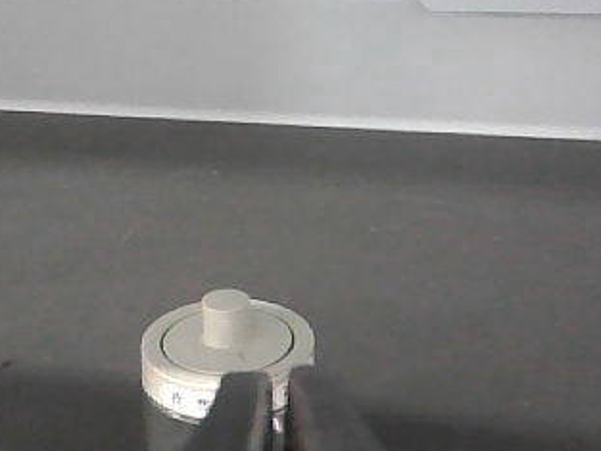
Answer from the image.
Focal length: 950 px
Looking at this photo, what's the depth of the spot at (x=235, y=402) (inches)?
Around 4.2 inches.

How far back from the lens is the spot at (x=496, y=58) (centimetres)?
Around 90.9 centimetres.

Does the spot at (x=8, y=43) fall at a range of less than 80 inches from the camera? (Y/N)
Y.

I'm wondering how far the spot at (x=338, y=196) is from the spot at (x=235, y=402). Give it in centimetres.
Around 69.4 centimetres.

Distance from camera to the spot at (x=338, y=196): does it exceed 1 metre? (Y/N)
N.

